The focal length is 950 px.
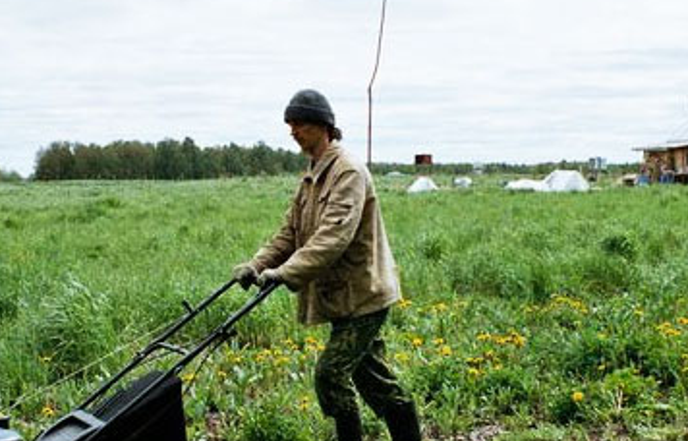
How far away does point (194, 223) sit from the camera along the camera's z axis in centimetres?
2293

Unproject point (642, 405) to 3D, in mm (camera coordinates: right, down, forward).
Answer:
(2256, 1395, 7155)

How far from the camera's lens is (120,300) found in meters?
10.8

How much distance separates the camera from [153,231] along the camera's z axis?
2065 centimetres

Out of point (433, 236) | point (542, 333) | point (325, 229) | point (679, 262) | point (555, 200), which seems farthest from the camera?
point (555, 200)

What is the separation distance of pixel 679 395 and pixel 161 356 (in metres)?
4.50

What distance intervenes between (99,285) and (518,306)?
519cm

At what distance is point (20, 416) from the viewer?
745 cm

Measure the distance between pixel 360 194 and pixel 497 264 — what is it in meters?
7.15

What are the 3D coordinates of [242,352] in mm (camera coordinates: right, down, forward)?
(-953, 1246, 8965)

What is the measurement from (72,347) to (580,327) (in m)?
4.80

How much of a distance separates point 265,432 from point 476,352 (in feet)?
8.82

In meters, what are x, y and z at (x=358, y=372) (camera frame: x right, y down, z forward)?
(0.09, 0.98, 6.11)

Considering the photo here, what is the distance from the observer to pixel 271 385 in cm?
810

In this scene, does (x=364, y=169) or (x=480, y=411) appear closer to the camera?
(x=364, y=169)

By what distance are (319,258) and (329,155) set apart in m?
0.67

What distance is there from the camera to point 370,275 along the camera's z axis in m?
5.71

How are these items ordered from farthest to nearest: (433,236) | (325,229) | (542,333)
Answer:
(433,236) > (542,333) > (325,229)

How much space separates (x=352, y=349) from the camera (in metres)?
5.76

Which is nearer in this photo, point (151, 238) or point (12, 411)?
point (12, 411)

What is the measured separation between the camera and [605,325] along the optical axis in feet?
29.9

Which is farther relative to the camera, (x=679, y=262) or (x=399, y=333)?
(x=679, y=262)

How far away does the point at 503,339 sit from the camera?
8808 millimetres
